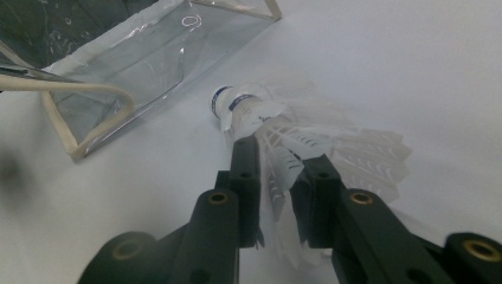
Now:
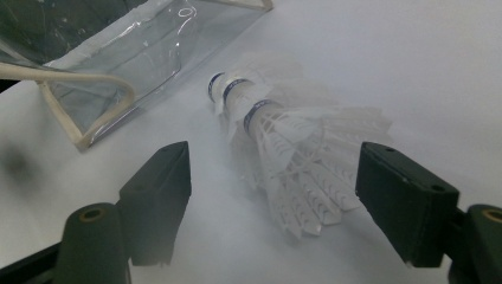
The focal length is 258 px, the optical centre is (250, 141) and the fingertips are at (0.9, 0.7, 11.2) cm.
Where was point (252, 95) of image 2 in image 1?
[260, 112]
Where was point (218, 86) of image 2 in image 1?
[224, 101]
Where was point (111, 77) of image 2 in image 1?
[110, 86]
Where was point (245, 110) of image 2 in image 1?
[252, 128]
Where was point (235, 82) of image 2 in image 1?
[241, 97]
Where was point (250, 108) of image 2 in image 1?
[258, 126]
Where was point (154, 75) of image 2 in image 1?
[155, 84]
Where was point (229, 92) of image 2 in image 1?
[234, 107]
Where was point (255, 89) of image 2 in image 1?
[263, 106]
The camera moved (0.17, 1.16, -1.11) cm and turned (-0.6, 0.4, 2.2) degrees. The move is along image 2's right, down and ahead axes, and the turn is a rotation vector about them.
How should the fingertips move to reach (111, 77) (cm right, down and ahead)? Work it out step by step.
Same point in image 1: (110, 86)
Lens distortion: small
Corrected for the turn = (110, 86) rotated by (0.6, -0.4, -2.2) degrees = (105, 88)
Shift in y = 88 - 77 = 11 px
Pixels from centre = 88 - 141 = -53 px
Depth = (focal length * move down - pixels from centre * move ahead) / shift = (258 * 1.16 - (-53) * (-1.11)) / 11 = (299.28 - 58.83) / 11 = 240.45 / 11 = 21.9 cm
Right of the camera = (x - centre x) * depth / focal length = (111 - 250) * 21.9 / 258 = -11.8 cm
Down from the camera = (y - centre y) * depth / focal length = (77 - 141) * 21.9 / 258 = -5.4 cm
From the fingertips = (right, down, depth) - fingertips = (-11.8, -5.4, 21.9) - (0.9, 0.7, 11.2) = (-12.7, -6.1, 10.7) cm
If I closed now, would that point be between the fingertips? no
